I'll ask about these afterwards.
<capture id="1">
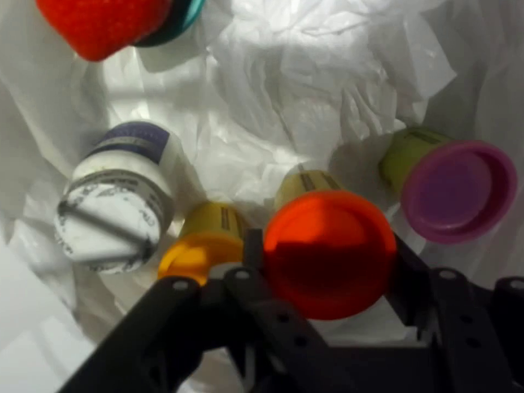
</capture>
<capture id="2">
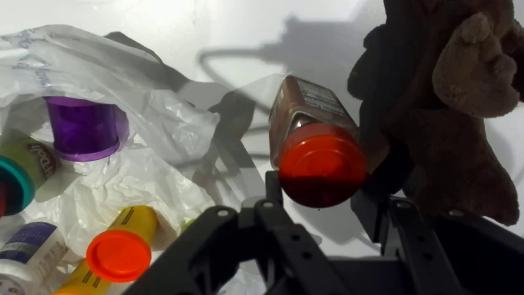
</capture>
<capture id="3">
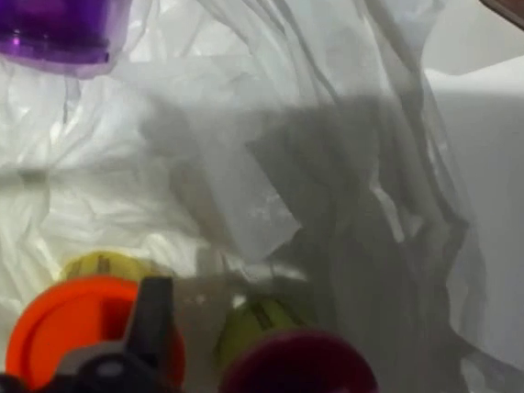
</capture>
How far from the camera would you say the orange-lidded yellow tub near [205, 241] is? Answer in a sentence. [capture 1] Along the camera's viewing axis, the orange-lidded yellow tub near [205, 241] is 190 mm out.
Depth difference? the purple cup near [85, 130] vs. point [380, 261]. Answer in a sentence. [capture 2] Compared with point [380, 261], the purple cup near [85, 130] is farther from the lens by 128 mm.
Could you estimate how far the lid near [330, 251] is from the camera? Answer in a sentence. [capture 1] The camera's distance to the lid near [330, 251] comes out to 146 mm.
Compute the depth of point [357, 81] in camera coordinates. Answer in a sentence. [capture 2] Point [357, 81] is at a depth of 254 mm.
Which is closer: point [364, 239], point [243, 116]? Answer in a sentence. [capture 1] Of point [364, 239] and point [243, 116], the camera is closer to point [364, 239].
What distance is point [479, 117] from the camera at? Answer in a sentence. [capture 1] The camera sees point [479, 117] at a depth of 201 mm.
